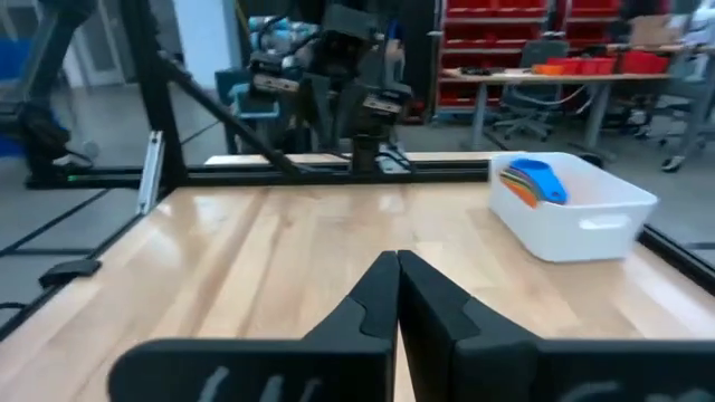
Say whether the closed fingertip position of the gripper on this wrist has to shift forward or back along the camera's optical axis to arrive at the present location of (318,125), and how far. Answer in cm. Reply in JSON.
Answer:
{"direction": "forward", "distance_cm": 27.8}

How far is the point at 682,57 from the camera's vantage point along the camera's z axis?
9.519 ft

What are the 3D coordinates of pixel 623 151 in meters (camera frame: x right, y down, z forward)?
(2.591, -0.511, 3.511)

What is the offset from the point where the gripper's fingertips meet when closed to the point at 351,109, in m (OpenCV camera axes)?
(-0.019, -0.120, 0.283)

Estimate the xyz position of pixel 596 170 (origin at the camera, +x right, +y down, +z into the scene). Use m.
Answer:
(0.329, -0.046, 0.499)

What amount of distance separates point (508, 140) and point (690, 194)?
1.665 m

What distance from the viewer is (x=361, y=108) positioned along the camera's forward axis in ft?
1.373

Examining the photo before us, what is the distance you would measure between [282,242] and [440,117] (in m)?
4.311

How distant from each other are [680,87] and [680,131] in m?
1.057

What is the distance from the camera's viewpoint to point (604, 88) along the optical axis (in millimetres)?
3260

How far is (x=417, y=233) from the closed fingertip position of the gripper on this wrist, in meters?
0.411

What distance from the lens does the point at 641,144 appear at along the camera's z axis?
3.729m

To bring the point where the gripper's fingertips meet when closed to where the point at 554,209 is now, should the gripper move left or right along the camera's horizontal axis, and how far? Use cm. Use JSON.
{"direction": "right", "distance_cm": 21.2}

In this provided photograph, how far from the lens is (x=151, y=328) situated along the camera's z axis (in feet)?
1.149

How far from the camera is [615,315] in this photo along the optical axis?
362mm

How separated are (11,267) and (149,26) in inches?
84.30

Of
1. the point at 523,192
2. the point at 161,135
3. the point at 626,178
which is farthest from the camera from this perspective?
the point at 626,178

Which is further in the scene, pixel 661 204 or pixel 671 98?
pixel 671 98

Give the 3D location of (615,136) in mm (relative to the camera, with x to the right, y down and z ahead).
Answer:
(2857, -745, 4007)

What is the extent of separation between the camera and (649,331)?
1.119ft

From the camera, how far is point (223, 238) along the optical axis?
0.505m

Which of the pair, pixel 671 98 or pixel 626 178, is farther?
pixel 671 98

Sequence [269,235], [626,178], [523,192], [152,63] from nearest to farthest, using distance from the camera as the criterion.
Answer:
[523,192] → [269,235] → [152,63] → [626,178]

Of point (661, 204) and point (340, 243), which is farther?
point (661, 204)

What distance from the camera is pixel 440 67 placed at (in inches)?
165.74

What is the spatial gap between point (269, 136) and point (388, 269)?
2.805 metres

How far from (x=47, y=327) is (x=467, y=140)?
3.960 metres
